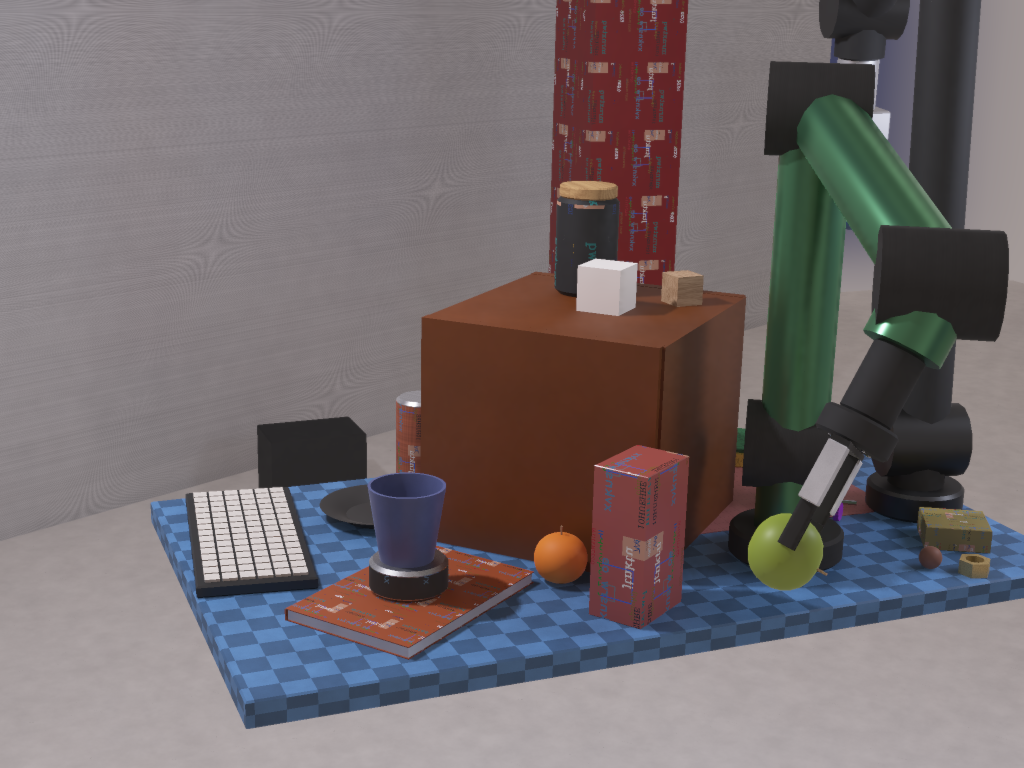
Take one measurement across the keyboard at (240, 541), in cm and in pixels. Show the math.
Physical span ~ 13.0 cm
Endpoints: (191, 545), (304, 536)
Span in pixels = sqrt((304 - 191)**2 + (545 - 536)**2) = 113 px
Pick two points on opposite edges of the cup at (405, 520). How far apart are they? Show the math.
Physical span ~ 6.9 cm
Endpoints: (373, 520), (439, 520)
Span in pixels = 439 - 373 = 66 px
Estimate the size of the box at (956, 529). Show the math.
Physical span ~ 8.6 cm
Endpoints: (917, 527), (992, 532)
Span in pixels = sqrt((992 - 917)**2 + (532 - 527)**2) = 75 px
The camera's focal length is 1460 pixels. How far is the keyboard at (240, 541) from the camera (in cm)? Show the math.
Distance = focal length * physical span / span in pixels = 1460 * 13.0 / 113 = 168.0 cm
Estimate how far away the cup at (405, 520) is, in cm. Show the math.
Distance = focal length * physical span / span in pixels = 1460 * 6.9 / 66 = 152.6 cm
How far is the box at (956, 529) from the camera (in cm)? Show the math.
Distance = focal length * physical span / span in pixels = 1460 * 8.6 / 75 = 167.4 cm
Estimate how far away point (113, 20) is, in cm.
389.0
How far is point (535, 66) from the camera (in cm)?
516.4
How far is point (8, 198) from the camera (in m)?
3.765
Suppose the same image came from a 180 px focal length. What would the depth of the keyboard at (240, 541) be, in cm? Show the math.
Distance = focal length * physical span / span in pixels = 180 * 13.0 / 113 = 20.7 cm
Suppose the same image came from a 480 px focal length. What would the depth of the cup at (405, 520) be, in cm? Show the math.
Distance = focal length * physical span / span in pixels = 480 * 6.9 / 66 = 50.2 cm
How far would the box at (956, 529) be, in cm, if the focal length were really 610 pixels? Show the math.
Distance = focal length * physical span / span in pixels = 610 * 8.6 / 75 = 69.9 cm
